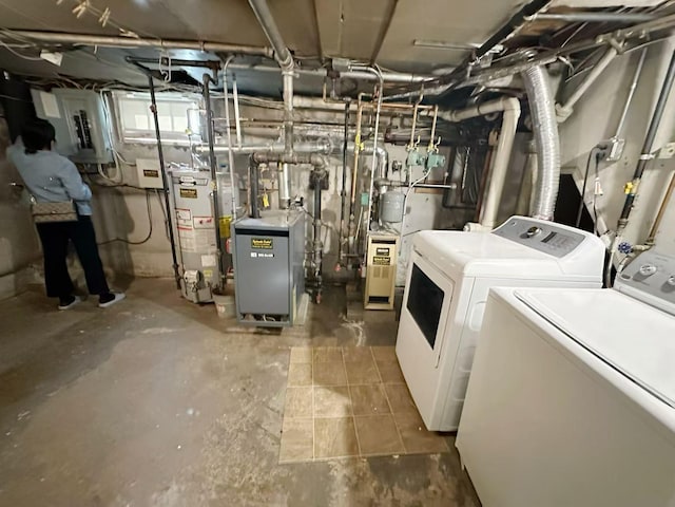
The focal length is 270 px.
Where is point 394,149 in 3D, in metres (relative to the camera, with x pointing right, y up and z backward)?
(0.70, 1.27, -3.27)

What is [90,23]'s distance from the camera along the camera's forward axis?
5.83 feet

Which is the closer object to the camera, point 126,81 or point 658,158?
point 658,158

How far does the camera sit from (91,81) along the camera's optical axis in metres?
2.96

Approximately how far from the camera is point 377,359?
7.40 feet

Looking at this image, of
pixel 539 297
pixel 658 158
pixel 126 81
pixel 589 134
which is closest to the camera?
pixel 539 297

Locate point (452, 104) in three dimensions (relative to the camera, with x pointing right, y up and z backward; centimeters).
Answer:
(130, 168, -301)

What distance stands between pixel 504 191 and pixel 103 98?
15.7ft

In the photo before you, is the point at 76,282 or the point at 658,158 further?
the point at 76,282

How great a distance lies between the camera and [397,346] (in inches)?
88.4

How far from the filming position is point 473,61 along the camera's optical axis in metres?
1.90

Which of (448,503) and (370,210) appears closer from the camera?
(448,503)

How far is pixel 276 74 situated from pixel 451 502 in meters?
3.30

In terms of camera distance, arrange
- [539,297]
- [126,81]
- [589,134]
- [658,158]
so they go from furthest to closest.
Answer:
1. [126,81]
2. [589,134]
3. [658,158]
4. [539,297]

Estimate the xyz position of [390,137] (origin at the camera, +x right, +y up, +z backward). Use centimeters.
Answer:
(62, 134, -308)

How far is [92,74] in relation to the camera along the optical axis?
9.11 feet

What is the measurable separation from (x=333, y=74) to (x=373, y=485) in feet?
9.25

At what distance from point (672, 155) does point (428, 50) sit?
1604 millimetres

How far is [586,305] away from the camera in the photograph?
3.50 ft

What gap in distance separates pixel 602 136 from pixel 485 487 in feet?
7.67

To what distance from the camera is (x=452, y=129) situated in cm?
315

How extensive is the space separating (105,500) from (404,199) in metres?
3.08

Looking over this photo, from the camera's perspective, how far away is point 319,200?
2.91 m
